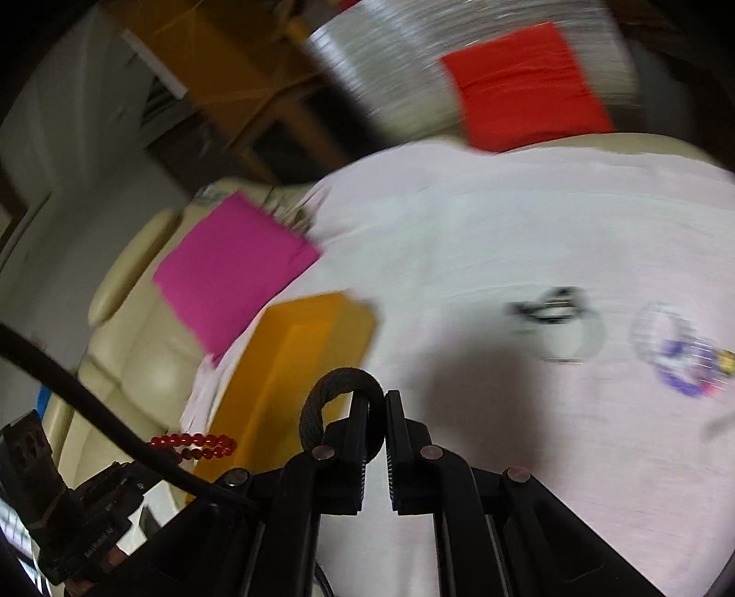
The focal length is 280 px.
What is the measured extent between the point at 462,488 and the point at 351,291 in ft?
1.313

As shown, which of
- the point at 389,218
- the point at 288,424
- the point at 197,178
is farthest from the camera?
the point at 197,178

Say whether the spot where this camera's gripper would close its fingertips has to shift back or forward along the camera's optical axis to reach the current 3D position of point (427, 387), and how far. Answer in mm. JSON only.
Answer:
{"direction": "forward", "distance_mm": 131}

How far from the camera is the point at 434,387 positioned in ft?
0.838

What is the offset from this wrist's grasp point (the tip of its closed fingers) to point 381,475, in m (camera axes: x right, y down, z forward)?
(0.009, 0.102, 0.102)

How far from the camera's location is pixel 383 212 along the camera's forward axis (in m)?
0.573

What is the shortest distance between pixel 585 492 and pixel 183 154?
16.951 feet

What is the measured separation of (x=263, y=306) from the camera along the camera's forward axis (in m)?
0.629

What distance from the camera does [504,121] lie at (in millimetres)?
507

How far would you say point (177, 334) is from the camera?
25.93 inches

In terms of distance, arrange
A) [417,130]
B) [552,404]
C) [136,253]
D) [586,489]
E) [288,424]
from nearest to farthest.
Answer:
[586,489] → [552,404] → [288,424] → [136,253] → [417,130]

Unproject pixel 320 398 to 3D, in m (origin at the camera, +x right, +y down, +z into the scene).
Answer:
(-0.023, 0.034, 0.124)

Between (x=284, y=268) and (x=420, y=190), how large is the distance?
1.135 ft

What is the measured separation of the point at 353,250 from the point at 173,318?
1.822ft

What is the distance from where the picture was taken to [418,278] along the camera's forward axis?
36.6cm

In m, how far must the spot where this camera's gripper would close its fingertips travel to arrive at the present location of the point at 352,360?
0.194

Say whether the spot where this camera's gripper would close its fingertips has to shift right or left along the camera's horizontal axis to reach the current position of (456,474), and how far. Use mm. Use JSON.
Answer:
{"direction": "right", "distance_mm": 24}

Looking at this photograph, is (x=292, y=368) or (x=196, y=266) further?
(x=196, y=266)

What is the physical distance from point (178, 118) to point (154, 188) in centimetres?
133.3

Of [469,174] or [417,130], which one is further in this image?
[417,130]

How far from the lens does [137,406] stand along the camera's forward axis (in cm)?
67.9

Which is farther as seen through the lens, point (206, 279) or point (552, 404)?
point (206, 279)

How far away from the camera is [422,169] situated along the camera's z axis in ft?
1.720

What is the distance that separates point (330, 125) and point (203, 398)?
964 millimetres

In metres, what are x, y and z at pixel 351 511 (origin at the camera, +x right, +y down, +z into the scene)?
(-0.006, 0.060, 0.076)

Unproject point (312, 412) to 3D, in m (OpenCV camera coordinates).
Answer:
(-0.026, 0.039, 0.117)

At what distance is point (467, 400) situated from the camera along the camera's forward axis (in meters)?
0.228
